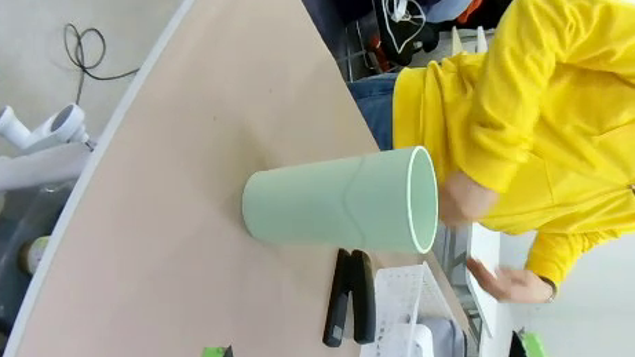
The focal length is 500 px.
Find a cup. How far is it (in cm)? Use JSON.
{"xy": [372, 200], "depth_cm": 37.9}
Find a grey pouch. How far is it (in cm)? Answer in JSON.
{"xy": [449, 338], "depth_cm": 83.2}
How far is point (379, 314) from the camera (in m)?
0.694
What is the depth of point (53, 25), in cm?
108.9
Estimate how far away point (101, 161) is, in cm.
30.6
